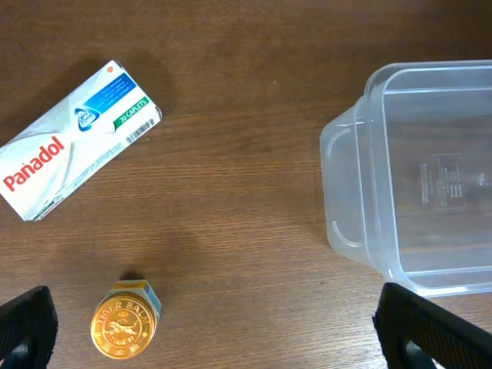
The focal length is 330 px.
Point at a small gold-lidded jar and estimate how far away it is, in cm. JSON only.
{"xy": [128, 312], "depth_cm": 20.4}
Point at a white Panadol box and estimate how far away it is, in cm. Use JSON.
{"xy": [41, 165], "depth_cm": 22.7}
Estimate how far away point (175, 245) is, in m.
0.263
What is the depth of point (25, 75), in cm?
25.9
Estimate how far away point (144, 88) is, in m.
0.269
